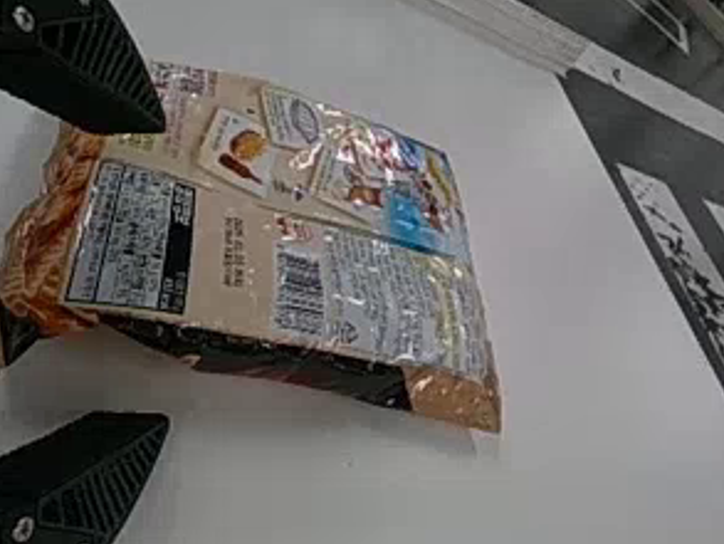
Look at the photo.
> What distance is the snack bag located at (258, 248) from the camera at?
8.1 inches
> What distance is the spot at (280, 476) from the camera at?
7.9 inches
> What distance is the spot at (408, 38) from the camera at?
18.7 inches
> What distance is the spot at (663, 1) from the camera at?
238.6 inches
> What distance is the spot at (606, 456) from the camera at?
11.6 inches
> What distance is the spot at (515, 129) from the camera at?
18.7 inches
